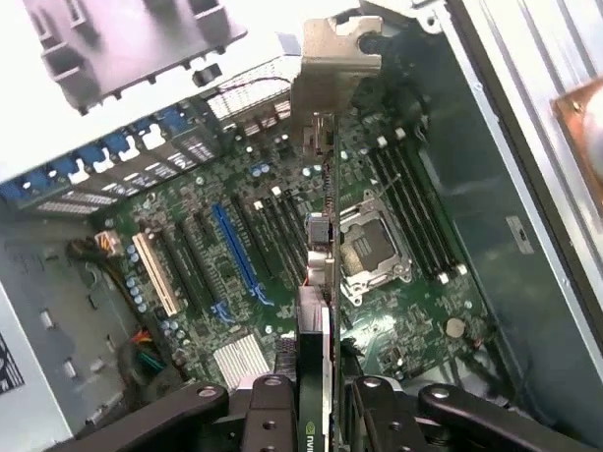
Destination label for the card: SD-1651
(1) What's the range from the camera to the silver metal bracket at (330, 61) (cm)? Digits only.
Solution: 11.3
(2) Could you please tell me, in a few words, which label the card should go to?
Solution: Label SD-1651
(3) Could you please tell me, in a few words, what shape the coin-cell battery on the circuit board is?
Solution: Round, like a disc
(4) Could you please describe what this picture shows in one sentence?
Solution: A gripper holds an expansion card above an open computer case with a circuit board inside.
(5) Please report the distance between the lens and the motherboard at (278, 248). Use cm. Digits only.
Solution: 38.8
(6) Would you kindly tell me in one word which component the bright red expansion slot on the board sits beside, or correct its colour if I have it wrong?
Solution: Blue
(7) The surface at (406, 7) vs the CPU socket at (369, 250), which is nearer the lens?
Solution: surface at (406, 7)
